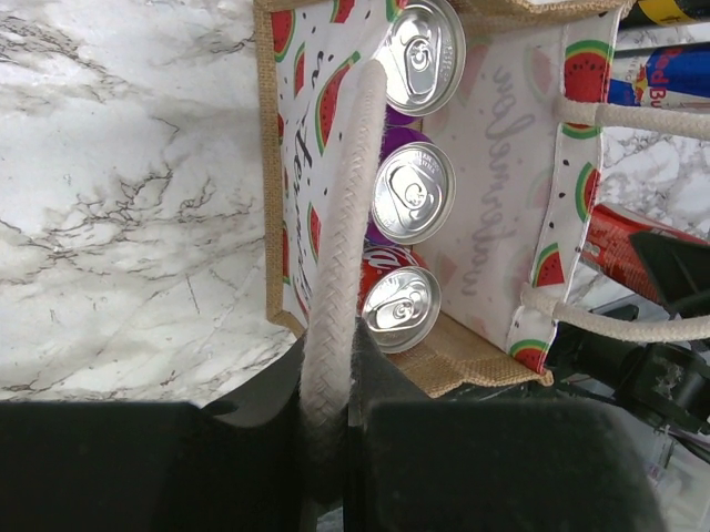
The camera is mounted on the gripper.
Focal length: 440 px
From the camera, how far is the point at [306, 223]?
Approximately 225 mm
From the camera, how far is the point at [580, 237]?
Approximately 248 mm
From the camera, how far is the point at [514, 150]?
Approximately 277 mm
